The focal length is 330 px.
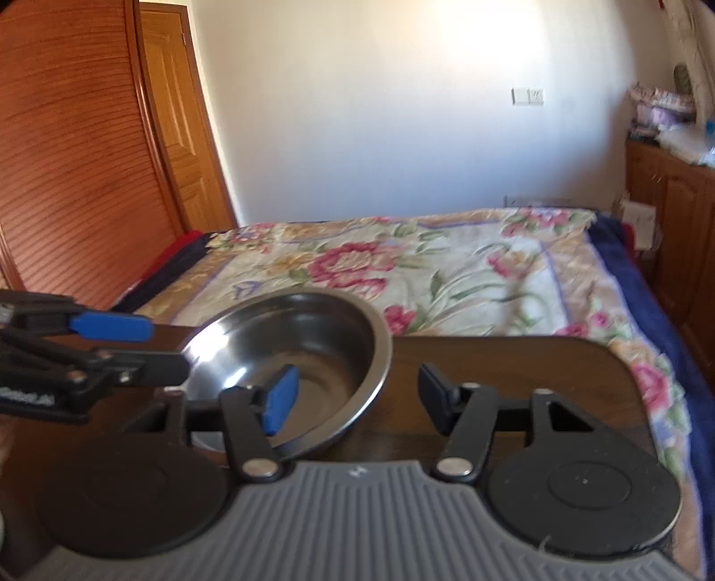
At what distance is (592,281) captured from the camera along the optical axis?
0.626 m

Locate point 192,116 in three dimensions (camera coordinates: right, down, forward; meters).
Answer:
(-1.054, -1.121, 1.666)

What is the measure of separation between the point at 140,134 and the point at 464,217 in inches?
46.60

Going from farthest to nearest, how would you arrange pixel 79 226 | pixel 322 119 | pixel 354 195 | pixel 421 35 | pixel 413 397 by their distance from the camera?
1. pixel 354 195
2. pixel 322 119
3. pixel 421 35
4. pixel 79 226
5. pixel 413 397

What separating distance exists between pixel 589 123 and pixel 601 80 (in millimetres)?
270

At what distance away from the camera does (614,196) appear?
4.545ft

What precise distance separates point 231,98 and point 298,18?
663 mm

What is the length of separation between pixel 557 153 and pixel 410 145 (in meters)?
0.811

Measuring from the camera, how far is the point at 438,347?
0.632 ft

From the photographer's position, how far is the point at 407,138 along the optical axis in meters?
1.608

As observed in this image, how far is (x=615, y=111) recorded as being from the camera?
1.135 meters

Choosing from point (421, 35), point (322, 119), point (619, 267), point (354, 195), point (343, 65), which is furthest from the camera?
point (354, 195)

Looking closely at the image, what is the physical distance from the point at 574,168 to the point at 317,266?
1.479m

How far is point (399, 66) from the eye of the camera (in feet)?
4.591

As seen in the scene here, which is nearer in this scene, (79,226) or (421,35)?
(79,226)

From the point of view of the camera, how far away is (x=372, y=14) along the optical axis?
1.255 meters

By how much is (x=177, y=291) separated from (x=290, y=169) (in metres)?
1.243

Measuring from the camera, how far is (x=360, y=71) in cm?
146.1

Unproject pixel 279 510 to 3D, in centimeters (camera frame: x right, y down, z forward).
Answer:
(-1.4, 3.7, 4.7)

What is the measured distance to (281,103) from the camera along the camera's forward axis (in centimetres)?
165.7

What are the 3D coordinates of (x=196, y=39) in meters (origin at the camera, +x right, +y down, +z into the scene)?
(-1.076, -1.687, 1.487)

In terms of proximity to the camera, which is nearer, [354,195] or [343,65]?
[343,65]

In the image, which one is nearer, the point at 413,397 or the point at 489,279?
the point at 413,397
